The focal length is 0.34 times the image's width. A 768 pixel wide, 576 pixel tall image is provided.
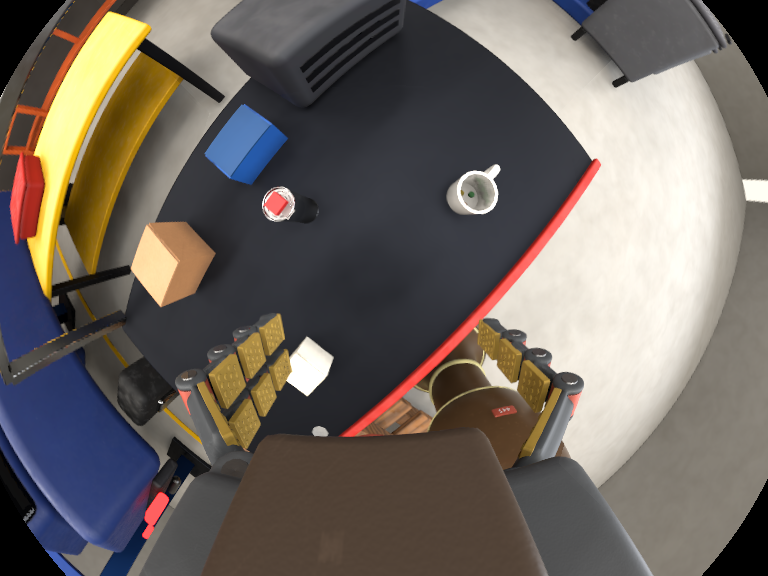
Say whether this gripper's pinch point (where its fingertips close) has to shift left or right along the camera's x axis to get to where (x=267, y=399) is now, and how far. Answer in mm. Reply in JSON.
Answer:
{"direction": "left", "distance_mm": 65}

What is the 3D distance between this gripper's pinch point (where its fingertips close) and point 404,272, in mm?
256

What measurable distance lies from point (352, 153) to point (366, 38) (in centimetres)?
20.4

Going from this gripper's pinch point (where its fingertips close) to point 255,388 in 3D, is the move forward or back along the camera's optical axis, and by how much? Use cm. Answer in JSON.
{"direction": "back", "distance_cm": 4.6}

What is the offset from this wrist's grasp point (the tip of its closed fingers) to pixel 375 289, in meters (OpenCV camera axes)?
(-0.012, -0.031, 0.252)

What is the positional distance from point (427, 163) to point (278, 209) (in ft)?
0.80

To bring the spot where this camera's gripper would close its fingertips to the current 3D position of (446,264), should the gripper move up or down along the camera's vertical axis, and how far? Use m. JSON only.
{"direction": "up", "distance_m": 0.072}

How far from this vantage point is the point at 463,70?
13.04 inches

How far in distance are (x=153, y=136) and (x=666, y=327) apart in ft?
15.97

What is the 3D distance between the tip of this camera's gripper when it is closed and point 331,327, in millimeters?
283

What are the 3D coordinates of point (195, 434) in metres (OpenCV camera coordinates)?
(-1.714, 1.332, 1.640)

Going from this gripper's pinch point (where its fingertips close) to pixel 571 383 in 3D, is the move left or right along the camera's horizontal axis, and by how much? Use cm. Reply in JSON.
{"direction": "right", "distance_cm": 7.8}

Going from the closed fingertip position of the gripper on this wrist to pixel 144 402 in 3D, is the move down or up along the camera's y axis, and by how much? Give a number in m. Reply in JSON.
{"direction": "down", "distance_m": 0.485}

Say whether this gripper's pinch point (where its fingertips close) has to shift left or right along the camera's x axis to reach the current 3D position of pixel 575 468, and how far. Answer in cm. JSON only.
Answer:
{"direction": "right", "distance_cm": 4.1}

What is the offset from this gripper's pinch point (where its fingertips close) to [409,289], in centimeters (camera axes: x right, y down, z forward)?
(4.3, -3.1, 25.3)

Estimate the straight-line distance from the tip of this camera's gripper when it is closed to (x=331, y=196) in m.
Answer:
0.29

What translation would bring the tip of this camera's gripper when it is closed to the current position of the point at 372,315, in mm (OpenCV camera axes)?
(-18, 12, 262)

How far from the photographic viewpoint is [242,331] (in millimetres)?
128

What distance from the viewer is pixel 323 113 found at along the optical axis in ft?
1.15

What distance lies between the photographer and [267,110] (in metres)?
0.34
